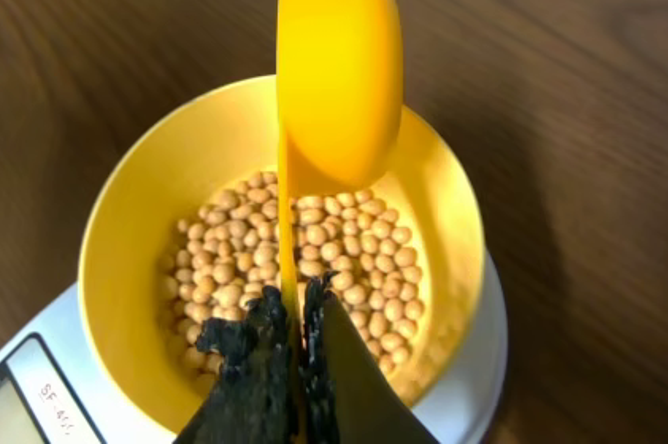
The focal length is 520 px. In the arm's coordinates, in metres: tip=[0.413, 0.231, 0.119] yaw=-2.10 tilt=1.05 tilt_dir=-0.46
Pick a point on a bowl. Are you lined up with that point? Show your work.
Bowl: at (213, 141)
Spot straight below the gripper: (279, 344)
Error right in the image ≈ -0.032 m
Error up in the image ≈ 0.089 m
Image right, in the arm's axes = (cos(yaw), sin(yaw)) = (cos(-2.10), sin(-2.10)) = (-0.505, -0.863)
Image up, in the arm's axes = (-sin(yaw), cos(yaw)) = (0.863, -0.505)
Move = error right * image right + error up * image up = -0.032 * (-0.505, -0.863) + 0.089 * (0.863, -0.505) = (0.093, -0.017) m
Target = tip + move = (0.413, 0.231) + (0.093, -0.017) = (0.506, 0.214) m
Distance to move = sqrt(0.093^2 + (-0.017)^2) = 0.095 m
Lined up (within 0.02 m)? 0.095 >= 0.02, so no
